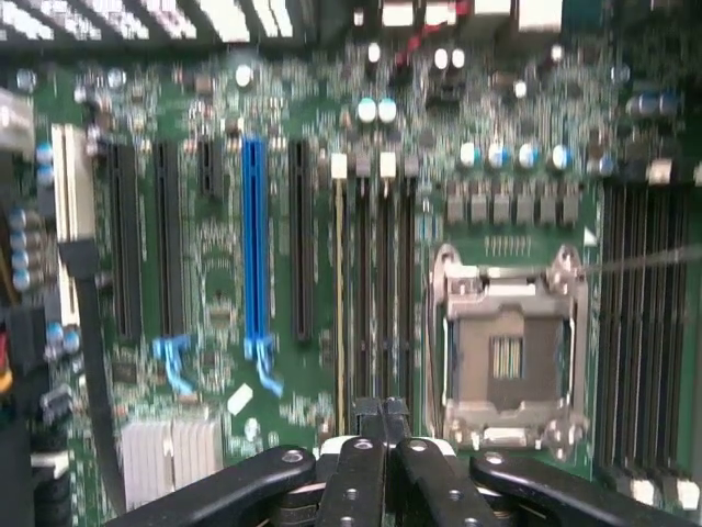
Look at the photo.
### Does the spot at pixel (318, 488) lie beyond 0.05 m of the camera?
yes

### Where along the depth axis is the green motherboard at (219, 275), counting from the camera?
20.3 cm from the camera.

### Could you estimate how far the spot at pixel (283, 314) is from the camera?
Estimated at 20.4 cm.

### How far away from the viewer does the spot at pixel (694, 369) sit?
I'd estimate 20.3 cm.

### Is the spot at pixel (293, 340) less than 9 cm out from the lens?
no

